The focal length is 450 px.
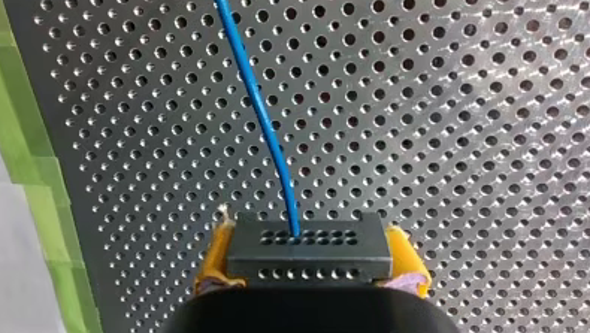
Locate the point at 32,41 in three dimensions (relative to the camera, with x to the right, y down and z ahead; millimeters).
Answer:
(-200, -95, 349)

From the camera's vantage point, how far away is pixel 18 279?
458 mm

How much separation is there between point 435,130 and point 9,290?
0.448 m

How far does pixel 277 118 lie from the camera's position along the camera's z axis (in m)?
0.346

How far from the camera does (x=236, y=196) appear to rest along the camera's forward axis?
383mm

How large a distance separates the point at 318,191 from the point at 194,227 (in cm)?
11.7

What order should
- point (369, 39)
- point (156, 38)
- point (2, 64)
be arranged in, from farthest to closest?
point (2, 64)
point (156, 38)
point (369, 39)

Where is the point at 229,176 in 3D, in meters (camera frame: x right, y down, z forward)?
(-0.054, 0.009, 0.373)

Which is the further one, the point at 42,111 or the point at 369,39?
the point at 42,111

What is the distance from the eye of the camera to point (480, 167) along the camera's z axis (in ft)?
1.118

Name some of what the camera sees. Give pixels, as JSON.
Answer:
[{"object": "blue cable", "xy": [263, 118]}, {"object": "black connector", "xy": [308, 245]}]

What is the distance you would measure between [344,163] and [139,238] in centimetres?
20.1

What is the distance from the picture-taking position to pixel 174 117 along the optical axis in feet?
1.174

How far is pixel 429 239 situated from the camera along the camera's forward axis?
1.218 ft

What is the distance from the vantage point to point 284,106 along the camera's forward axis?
1.123 ft

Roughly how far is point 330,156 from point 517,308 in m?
0.214

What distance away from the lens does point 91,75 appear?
35.4 cm
